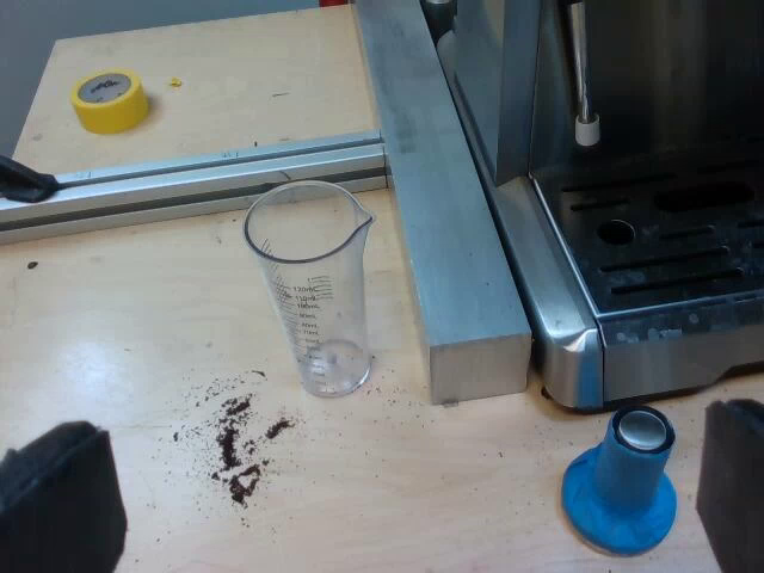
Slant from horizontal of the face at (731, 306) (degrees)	16°
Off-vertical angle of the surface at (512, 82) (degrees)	4°
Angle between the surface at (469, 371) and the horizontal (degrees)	90°
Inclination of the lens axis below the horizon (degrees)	47°
